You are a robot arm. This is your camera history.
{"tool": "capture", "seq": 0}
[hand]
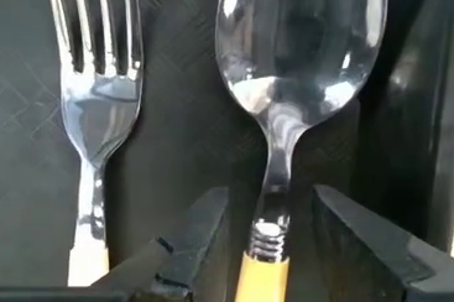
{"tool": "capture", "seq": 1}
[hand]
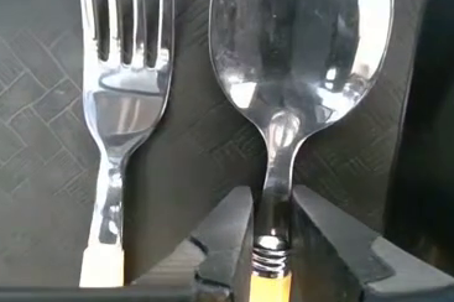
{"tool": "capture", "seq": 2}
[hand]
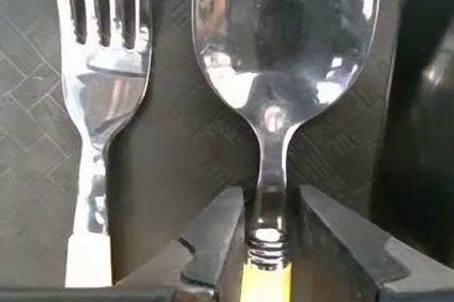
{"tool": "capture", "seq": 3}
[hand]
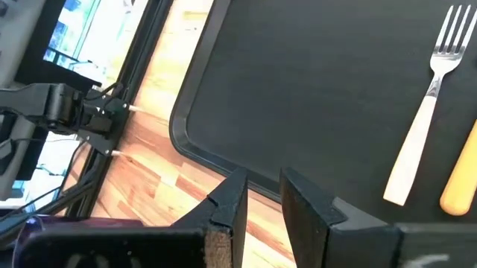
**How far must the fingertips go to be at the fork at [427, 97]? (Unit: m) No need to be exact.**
Around 0.23m to the fork at [427, 97].

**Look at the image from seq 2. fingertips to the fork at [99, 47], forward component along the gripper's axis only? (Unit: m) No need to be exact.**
0.01m.

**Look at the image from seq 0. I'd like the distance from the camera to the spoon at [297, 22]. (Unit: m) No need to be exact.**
Looks like 0.10m.

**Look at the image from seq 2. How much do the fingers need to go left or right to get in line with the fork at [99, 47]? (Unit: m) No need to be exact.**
About 0.05m to the left, I think.

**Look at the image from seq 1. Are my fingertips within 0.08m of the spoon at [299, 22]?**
Yep.

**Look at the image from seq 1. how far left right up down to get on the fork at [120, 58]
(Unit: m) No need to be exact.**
Jog 0.04m to the left and 0.04m up.

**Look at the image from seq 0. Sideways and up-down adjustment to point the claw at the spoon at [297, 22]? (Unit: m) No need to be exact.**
Roughly 0.00m to the right and 0.05m up.

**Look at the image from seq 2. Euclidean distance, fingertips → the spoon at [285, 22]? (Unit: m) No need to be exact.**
That's about 0.05m.

